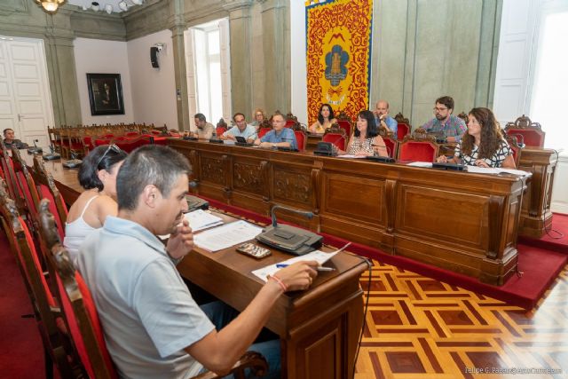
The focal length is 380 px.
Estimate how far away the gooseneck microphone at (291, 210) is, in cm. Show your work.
Edge pixels: (271, 224), (314, 214)
Real size across the view ≈ 18.4 cm
Apparent size = √((314 - 271)² + (224 - 214)²) = 44 px
Distance = focal length · real size / apparent size = 380 · 18.4 / 44 = 158.9 cm
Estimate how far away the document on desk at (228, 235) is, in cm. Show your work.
Edge pixels: (195, 245), (257, 226)
Real size across the view ≈ 29.0 cm
Apparent size = √((257 - 195)² + (245 - 226)²) = 65 px
Distance = focal length · real size / apparent size = 380 · 29.0 / 65 = 169.5 cm
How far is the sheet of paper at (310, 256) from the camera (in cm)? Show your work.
Edge pixels: (256, 277), (338, 251)
Real size across the view ≈ 31.3 cm
Apparent size = √((338 - 256)² + (277 - 251)²) = 86 px
Distance = focal length · real size / apparent size = 380 · 31.3 / 86 = 138.3 cm
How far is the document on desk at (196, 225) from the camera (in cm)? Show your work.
Edge pixels: (159, 236), (222, 218)
Real size across the view ≈ 33.2 cm
Apparent size = √((222 - 159)² + (236 - 218)²) = 66 px
Distance = focal length · real size / apparent size = 380 · 33.2 / 66 = 191.2 cm
